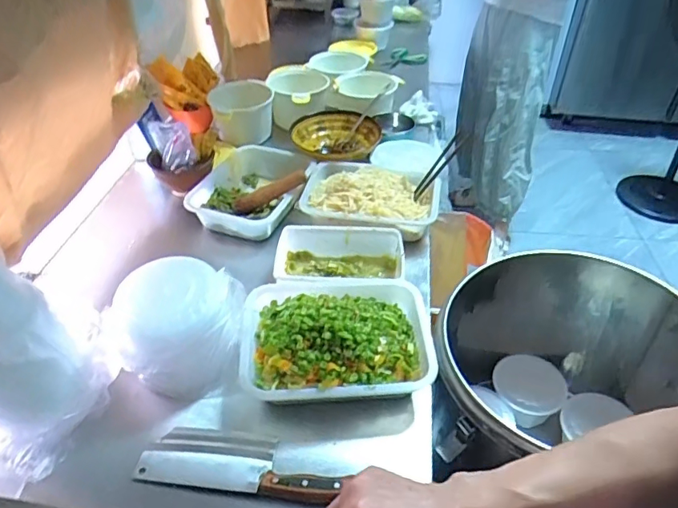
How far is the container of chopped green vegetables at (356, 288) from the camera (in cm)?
76.2
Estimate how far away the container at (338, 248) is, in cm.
92.3
